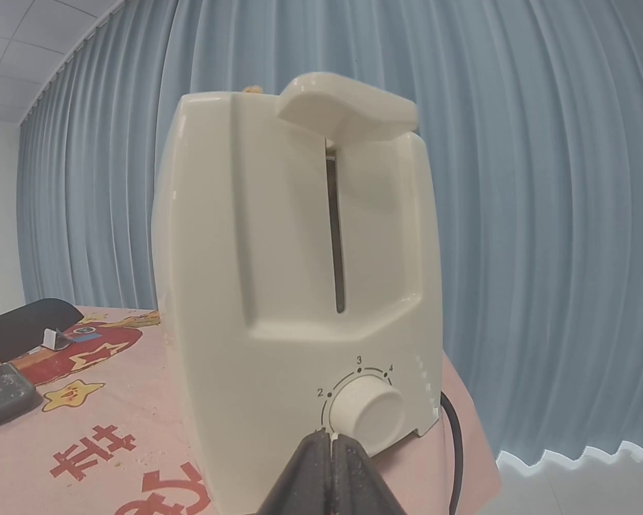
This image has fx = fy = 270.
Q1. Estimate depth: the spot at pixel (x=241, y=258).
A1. That's 8.0 cm.

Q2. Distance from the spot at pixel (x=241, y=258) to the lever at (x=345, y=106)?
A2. roughly 5.6 cm

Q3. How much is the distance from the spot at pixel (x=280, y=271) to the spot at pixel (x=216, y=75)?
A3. It's about 132.3 cm.

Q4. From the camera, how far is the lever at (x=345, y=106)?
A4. Roughly 7.8 cm.

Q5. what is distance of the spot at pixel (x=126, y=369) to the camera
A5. 22.5 cm, roughly.

